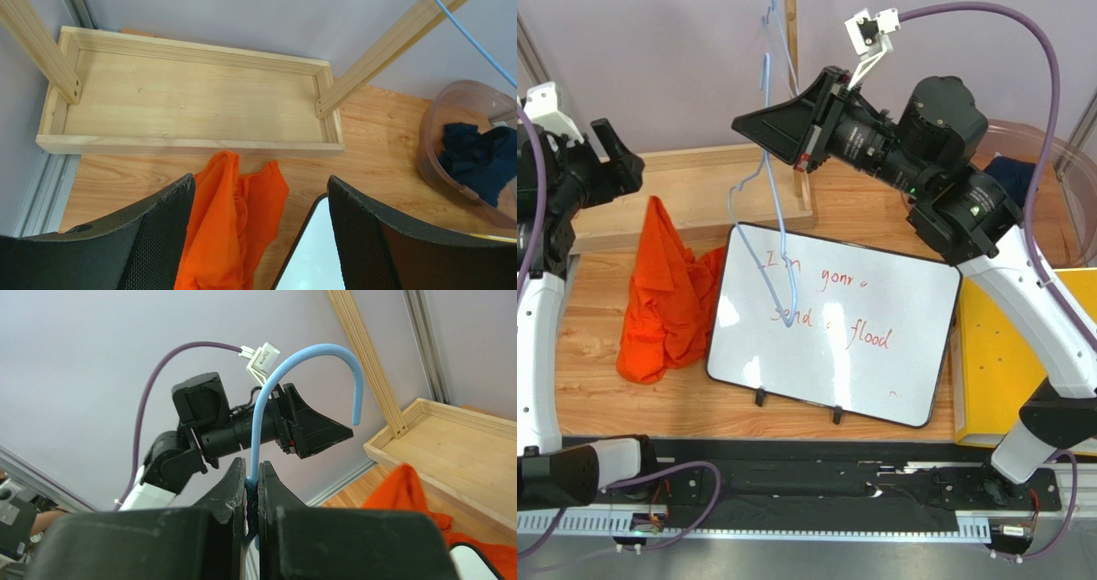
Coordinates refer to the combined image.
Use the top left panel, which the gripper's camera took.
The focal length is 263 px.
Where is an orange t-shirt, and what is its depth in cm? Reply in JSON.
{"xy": [230, 224], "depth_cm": 44.4}
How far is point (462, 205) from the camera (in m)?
0.672
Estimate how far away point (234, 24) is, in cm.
56.4
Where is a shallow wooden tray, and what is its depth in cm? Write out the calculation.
Pixel: (188, 102)
Endpoints: (48, 88), (340, 125)
Apparent size = sqrt((340 - 48)**2 + (125 - 88)**2) = 294 px
Physical size ~ 56.9 cm
Distance = focal length * physical size / apparent size = 263 * 56.9 / 294 = 50.9 cm
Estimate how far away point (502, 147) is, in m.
0.590
